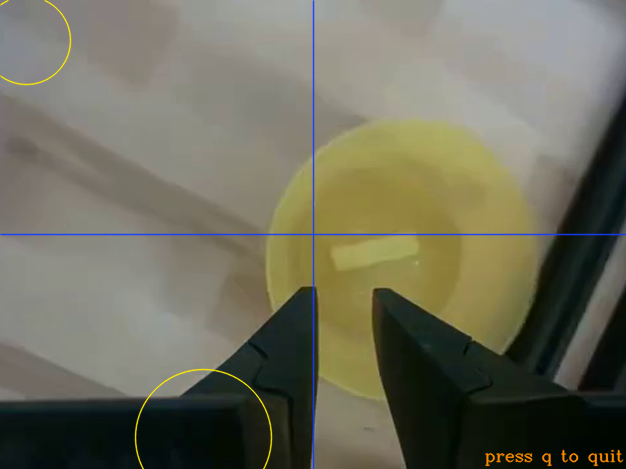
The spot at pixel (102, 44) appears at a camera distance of 20 centimetres.
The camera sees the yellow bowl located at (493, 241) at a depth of 22 centimetres.
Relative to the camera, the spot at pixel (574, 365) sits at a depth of 23 centimetres.
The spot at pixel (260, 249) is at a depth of 22 centimetres.
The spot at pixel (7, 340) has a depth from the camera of 20 centimetres.
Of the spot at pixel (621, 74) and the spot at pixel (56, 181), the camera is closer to the spot at pixel (56, 181).
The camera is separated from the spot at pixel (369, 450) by 22 centimetres.
